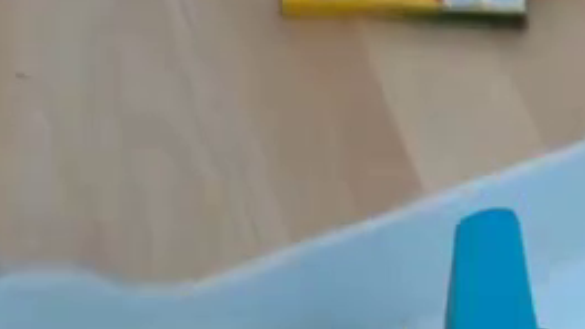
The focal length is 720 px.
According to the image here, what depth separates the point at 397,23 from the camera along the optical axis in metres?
0.290

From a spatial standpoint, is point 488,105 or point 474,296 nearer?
point 474,296

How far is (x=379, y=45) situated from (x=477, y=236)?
0.182 m

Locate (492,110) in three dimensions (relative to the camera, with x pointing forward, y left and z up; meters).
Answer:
(0.257, -0.073, 0.020)

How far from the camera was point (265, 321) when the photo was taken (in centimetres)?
18.7

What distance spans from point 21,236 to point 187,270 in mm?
59

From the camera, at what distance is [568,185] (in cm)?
18.1

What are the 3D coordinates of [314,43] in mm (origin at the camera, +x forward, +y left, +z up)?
(290, -10, 47)

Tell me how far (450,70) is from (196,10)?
4.26 inches

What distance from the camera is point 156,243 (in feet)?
0.795

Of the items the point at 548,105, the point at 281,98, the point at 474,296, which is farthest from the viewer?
the point at 281,98

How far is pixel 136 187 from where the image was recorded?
0.846ft

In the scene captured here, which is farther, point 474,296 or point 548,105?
point 548,105

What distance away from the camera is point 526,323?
0.086m

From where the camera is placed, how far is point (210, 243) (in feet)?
0.785

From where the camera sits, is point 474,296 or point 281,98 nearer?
point 474,296

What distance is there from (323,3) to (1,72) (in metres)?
0.127

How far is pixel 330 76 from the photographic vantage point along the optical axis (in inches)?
10.93

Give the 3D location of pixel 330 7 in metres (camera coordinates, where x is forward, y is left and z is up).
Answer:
(0.292, -0.016, 0.061)

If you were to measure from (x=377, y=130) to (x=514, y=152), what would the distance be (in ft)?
0.163

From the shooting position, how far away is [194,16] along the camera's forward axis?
0.308 m

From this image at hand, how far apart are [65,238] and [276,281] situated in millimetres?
104

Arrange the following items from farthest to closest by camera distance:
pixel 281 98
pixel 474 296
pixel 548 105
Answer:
pixel 281 98
pixel 548 105
pixel 474 296
